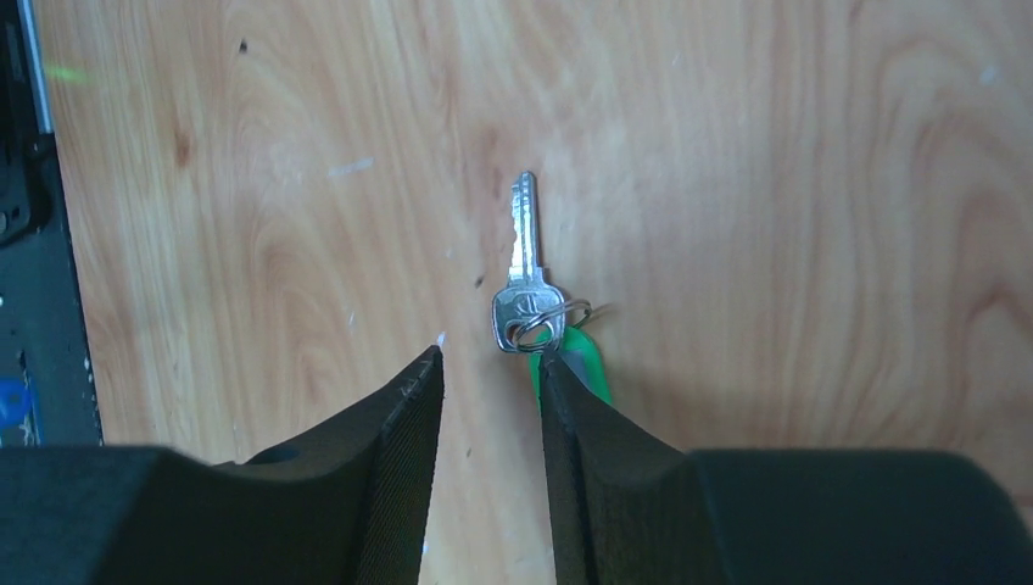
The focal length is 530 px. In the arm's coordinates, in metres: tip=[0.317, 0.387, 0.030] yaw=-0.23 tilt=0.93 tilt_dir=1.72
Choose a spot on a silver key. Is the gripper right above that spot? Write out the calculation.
Silver key: pixel (524, 263)
Going straight down, the gripper lands at: (504, 354)
Error right in the image: about 0.006 m
Error up in the image: about 0.026 m
Image right, in the arm's axes = (cos(yaw), sin(yaw)) = (cos(-0.23), sin(-0.23)) = (0.974, -0.228)
Image up, in the arm's axes = (-sin(yaw), cos(yaw)) = (0.228, 0.974)
Move = error right * image right + error up * image up = 0.006 * (0.974, -0.228) + 0.026 * (0.228, 0.974) = (0.012, 0.024) m
New position = tip + move = (0.317, 0.387) + (0.012, 0.024) = (0.329, 0.411) m
Distance to move = sqrt(0.012^2 + 0.024^2) = 0.027 m
Lined up (within 0.02 m)? 0.027 >= 0.02, so no
